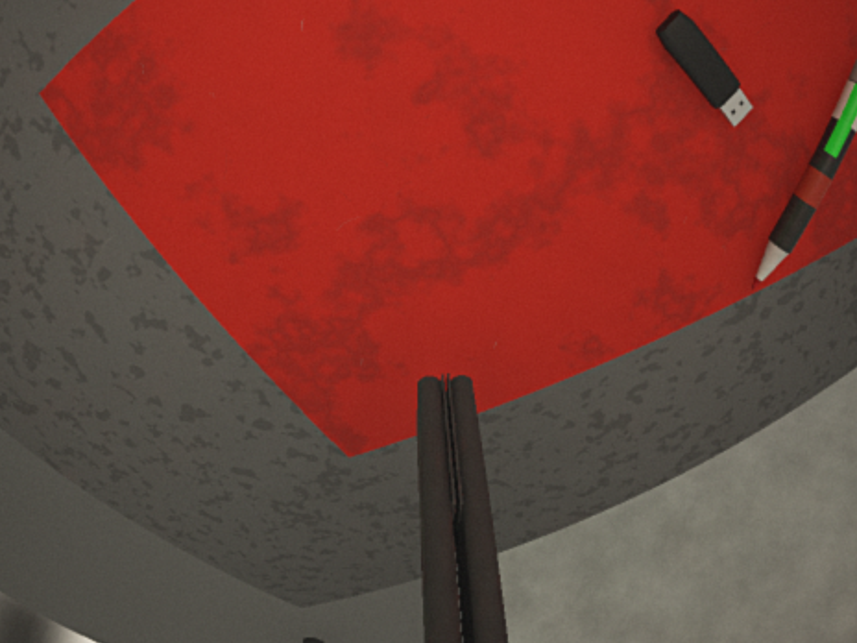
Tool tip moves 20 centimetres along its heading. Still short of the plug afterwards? no
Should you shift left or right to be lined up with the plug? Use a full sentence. With respect to the fingers, the plug is located on the right.
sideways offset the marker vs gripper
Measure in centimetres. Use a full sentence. The off-center distance of the marker from the gripper centerline is 17.5 centimetres to the right.
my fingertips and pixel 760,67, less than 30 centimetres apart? yes
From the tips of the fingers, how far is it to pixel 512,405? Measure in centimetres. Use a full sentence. Measured at the fingertips, my distance to pixel 512,405 is 14.8 centimetres.
